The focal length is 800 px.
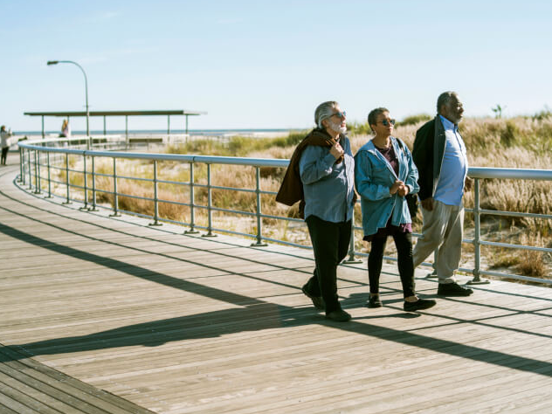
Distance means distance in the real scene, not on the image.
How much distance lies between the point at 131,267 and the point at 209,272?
94cm

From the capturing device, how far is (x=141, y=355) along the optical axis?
520cm

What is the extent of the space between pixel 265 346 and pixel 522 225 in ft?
29.3

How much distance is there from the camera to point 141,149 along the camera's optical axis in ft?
153

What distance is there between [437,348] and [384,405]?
47.1 inches

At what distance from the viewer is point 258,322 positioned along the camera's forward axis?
604 centimetres

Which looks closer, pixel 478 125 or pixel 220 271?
pixel 220 271

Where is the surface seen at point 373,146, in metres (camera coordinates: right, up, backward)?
(0.75, 0.47, -6.18)

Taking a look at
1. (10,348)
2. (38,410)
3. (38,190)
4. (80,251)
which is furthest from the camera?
(38,190)

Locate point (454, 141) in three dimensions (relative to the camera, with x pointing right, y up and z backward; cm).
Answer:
(150, 55, -671)

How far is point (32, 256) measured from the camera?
9477mm

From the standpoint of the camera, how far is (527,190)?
14.0 metres

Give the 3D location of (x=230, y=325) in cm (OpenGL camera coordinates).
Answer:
(-34, -89, -597)

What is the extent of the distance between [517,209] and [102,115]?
42110mm

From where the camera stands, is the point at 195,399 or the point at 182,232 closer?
the point at 195,399

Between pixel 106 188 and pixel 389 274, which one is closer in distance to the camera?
pixel 389 274

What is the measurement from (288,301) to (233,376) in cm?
214

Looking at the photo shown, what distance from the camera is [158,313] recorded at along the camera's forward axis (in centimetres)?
641

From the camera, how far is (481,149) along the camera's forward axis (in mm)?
20519

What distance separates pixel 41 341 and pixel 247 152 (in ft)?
99.6

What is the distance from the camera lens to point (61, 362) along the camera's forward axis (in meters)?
5.05

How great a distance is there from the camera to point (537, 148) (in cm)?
1756

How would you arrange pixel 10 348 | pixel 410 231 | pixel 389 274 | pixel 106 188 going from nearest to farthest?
1. pixel 10 348
2. pixel 410 231
3. pixel 389 274
4. pixel 106 188
